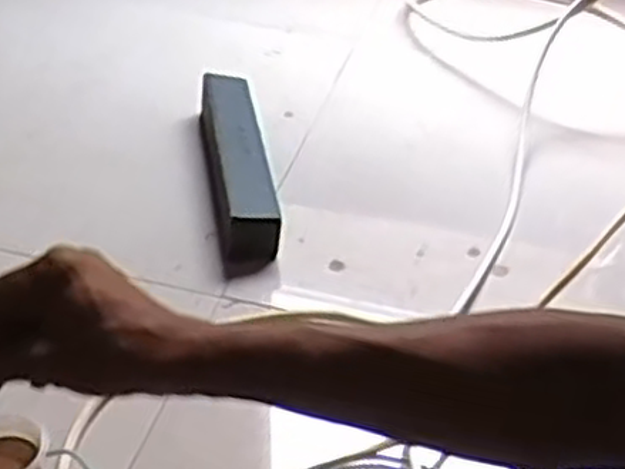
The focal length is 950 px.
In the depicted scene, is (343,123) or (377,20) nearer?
(343,123)

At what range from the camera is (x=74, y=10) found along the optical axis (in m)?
1.420

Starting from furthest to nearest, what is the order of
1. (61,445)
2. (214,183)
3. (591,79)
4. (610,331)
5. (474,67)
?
(591,79), (474,67), (214,183), (61,445), (610,331)

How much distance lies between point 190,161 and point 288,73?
31.1 cm

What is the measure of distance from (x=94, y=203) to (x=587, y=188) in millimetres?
619

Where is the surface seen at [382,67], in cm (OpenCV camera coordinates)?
(9.9, -23.6, 135.2)

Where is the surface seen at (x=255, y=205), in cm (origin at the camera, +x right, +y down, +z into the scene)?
(-6.0, -3.0, 101.1)

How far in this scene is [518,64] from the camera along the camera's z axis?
1296mm

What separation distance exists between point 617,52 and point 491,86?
12.98 inches

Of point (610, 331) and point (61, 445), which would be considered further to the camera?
point (61, 445)

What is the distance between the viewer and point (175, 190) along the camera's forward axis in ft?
3.740

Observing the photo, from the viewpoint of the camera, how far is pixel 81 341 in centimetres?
48.3

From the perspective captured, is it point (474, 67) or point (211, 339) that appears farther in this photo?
point (474, 67)

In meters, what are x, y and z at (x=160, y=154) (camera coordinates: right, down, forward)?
(-0.192, -0.100, 1.206)

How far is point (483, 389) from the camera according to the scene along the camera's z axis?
1.495 feet

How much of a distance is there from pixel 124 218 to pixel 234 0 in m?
0.505

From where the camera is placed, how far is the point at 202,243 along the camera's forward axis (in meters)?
1.071

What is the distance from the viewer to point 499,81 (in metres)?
1.336

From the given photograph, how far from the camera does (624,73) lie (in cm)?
157.8

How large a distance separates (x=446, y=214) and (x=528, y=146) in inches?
5.41

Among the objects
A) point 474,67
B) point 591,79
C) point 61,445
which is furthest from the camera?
point 591,79

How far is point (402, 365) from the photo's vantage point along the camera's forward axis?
0.468m

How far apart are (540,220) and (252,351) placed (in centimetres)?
80.2
